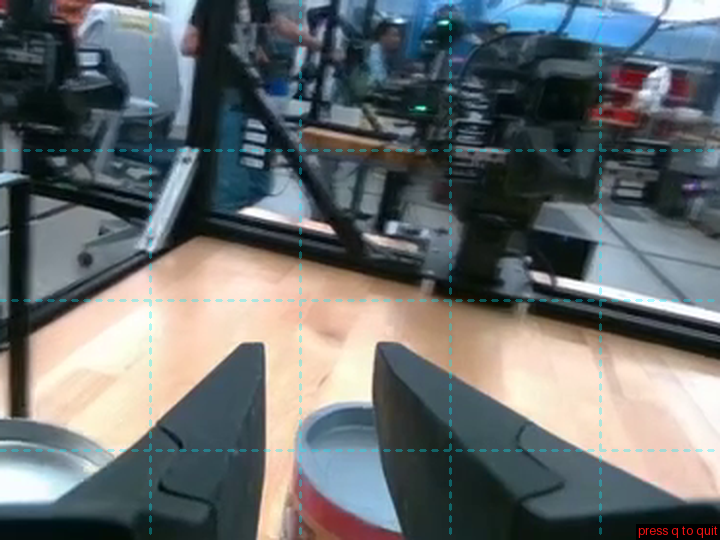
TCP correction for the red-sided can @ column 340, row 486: Right: 0.9 cm and down: 6.6 cm.
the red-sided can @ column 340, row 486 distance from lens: 18.2 cm.
